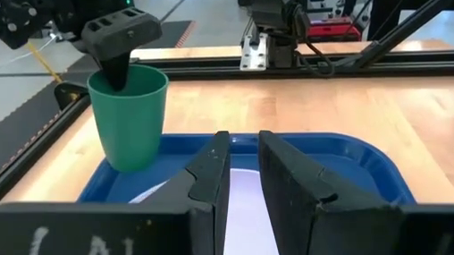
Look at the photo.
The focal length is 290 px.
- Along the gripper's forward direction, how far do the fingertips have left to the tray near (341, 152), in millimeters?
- Around 228 mm.
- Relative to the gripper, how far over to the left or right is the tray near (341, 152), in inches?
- 5.9 in right.
